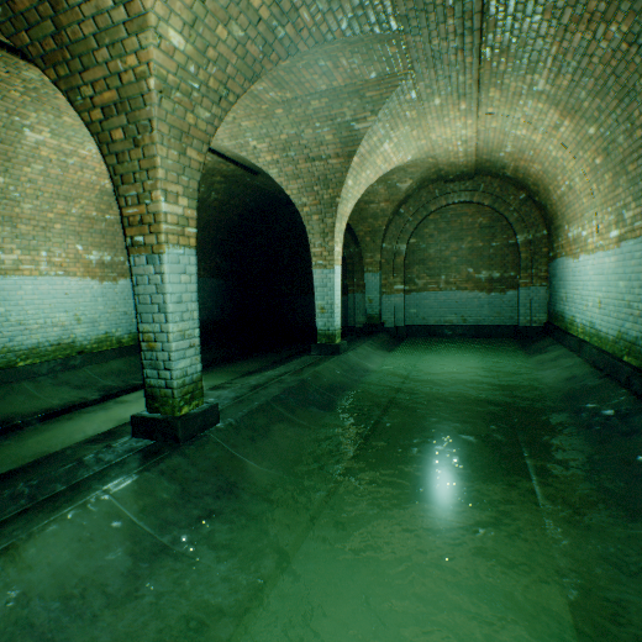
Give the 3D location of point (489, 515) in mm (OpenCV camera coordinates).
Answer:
(1366, 1596, 3253)

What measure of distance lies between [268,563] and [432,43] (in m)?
5.73

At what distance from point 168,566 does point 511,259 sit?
1192 centimetres

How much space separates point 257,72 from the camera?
412 centimetres

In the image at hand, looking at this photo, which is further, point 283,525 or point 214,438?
point 214,438

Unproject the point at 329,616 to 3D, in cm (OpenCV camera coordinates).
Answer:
(4, 173, 224)

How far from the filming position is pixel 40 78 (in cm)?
502

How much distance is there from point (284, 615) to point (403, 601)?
2.36 ft

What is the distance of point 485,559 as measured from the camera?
2.72 m

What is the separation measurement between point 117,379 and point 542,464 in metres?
7.60

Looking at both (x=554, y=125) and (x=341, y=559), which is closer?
(x=341, y=559)

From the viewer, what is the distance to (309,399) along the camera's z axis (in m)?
5.67

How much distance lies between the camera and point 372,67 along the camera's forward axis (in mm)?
5598

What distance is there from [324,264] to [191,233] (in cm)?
460

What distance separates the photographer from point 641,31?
3.91 m

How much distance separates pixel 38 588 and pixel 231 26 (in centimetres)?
438

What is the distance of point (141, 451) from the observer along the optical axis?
3.50 meters

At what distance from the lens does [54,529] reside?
2.33 meters

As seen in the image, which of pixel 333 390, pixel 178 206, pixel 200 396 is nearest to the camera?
pixel 178 206

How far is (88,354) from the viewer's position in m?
8.17

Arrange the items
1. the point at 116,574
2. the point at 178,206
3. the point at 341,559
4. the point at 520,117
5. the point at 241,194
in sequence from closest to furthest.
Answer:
the point at 116,574 < the point at 341,559 < the point at 178,206 < the point at 520,117 < the point at 241,194

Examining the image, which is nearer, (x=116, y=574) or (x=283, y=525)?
(x=116, y=574)

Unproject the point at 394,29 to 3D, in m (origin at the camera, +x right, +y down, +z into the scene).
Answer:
(0.83, -3.36, 4.78)
